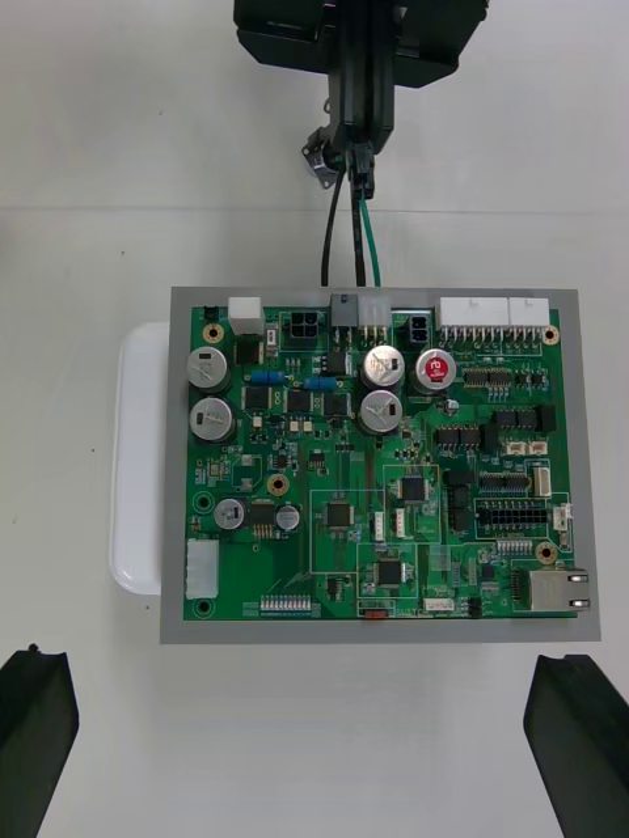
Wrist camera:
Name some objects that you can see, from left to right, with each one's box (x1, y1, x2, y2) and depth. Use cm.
- white plastic tray: [109, 322, 169, 596], 26.5 cm
- gray rectangular plate: [161, 287, 600, 643], 21.9 cm
- green circuit board: [182, 306, 582, 621], 23.0 cm

